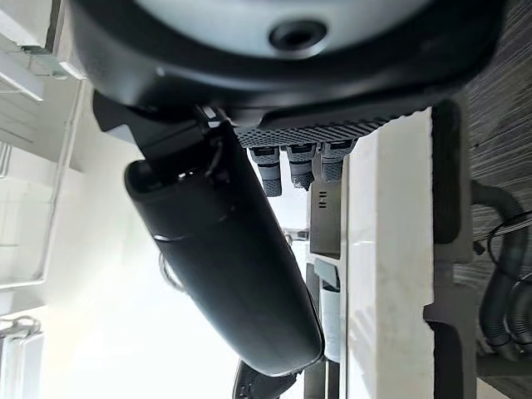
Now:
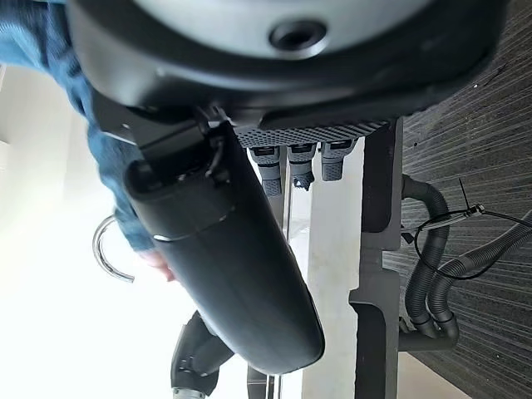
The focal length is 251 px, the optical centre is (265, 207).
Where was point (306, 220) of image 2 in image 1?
[369, 232]
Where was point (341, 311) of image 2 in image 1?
[415, 328]
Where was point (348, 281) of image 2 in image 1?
[421, 296]
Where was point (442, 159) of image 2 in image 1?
[510, 159]
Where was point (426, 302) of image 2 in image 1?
[505, 322]
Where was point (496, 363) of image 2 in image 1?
out of view
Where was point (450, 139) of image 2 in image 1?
[518, 137]
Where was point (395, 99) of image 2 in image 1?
on the gripper
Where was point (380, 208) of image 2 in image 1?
[447, 216]
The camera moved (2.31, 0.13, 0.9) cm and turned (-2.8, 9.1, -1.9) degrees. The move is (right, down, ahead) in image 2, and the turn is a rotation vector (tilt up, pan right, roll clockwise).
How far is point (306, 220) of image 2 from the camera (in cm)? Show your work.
Match in image 1: (369, 232)
Lens distortion: small
Without the rotation = (369, 232) rotated by (2.8, -9.1, 1.9) degrees = (324, 221)
Parallax in x = 324 - 306 = 18 px
Pixels from centre = 324 - 265 = 59 px
Depth = (focal length * move right - pixels from centre * move ahead) / parallax = (251 * 2.31 - 59 * 0.9) / 18 = (579.81 - 53.1) / 18 = 526.71 / 18 = 29.3 cm
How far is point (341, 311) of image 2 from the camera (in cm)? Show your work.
Match in image 1: (415, 328)
Lens distortion: small
Without the rotation = (415, 328) rotated by (2.8, -9.1, 1.9) degrees = (359, 309)
Parallax in x = 359 - 341 = 18 px
Pixels from centre = 359 - 265 = 94 px
Depth = (focal length * move right - pixels from centre * move ahead) / parallax = (251 * 2.31 - 94 * 0.9) / 18 = (579.81 - 84.6) / 18 = 495.21 / 18 = 27.5 cm
